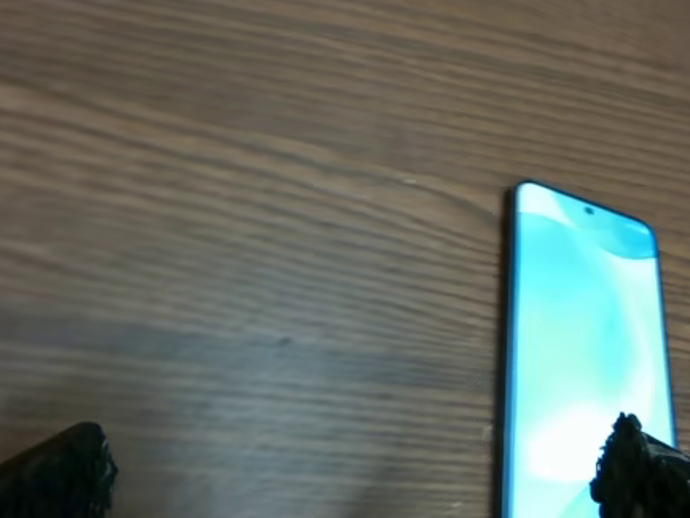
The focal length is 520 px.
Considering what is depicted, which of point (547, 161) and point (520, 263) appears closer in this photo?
point (520, 263)

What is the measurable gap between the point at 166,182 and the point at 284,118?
1.95 inches

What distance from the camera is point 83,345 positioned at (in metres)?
0.142

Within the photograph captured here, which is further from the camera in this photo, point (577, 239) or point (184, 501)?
point (577, 239)

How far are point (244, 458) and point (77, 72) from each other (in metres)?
0.132

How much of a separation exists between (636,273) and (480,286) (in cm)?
7.4

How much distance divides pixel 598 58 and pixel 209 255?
0.234 metres

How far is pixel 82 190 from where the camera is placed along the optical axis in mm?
157

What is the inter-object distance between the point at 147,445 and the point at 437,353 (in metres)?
0.094

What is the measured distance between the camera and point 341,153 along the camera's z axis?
0.193 meters

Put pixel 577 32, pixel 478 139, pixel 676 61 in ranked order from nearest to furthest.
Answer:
pixel 478 139 → pixel 577 32 → pixel 676 61

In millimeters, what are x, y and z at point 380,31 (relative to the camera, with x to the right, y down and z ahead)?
(15, -97, 223)

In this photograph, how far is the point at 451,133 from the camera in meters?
0.216

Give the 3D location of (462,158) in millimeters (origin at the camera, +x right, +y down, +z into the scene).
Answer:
(49, -41, 213)

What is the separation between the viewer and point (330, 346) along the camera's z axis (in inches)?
6.50

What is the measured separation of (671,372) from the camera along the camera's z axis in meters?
0.211

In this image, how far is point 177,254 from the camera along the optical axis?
15.9 cm

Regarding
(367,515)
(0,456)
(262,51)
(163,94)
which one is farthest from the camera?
(262,51)

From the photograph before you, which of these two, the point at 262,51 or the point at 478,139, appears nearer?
the point at 262,51

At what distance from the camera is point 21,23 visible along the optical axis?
16.9cm

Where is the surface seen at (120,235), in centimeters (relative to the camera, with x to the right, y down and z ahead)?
(-6.6, -0.7, 15.6)

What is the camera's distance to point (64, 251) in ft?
0.489

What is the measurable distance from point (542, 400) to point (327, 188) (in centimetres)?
10.6
